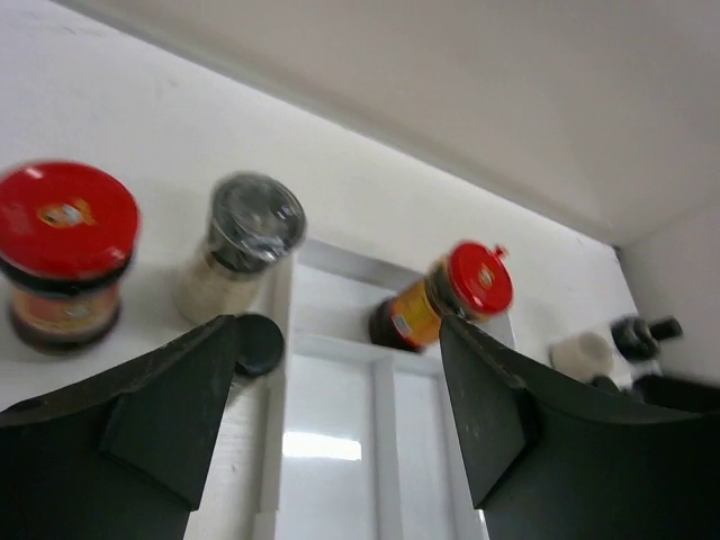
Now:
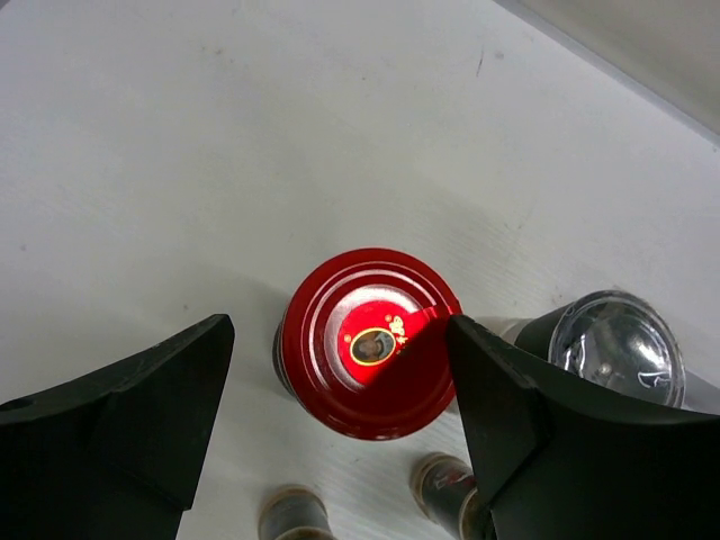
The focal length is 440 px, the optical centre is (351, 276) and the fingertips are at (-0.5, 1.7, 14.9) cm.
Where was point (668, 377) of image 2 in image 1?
[297, 216]
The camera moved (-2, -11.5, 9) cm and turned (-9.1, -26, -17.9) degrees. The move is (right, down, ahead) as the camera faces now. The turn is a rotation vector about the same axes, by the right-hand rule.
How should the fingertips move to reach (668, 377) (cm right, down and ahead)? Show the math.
Same point in image 1: (297, 216)
Lens distortion: small
Corrected for the turn = (297, 216) rotated by (9.1, 26, 17.9) degrees = (537, 155)
Parallax in y = 155 − 377 = -222 px
Pixels from centre = 155 − 276 = -121 px
Depth = (focal length × move down − pixels from centre × move ahead) ÷ parallax = (440 × (-11.5) − (-121) × 9) ÷ (-222) = (-5060 − (-1089)) ÷ (-222) = -3971 ÷ (-222) = 17.9 cm
Right of the camera ≈ 13.1 cm
Down from the camera ≈ 4.2 cm
From the fingertips = (right, down, depth) − fingertips = (13.1, 4.2, 17.9) − (-0.5, 1.7, 14.9) = (13.6, 2.5, 3.0) cm
Would the fingertips close on that exact spot? no
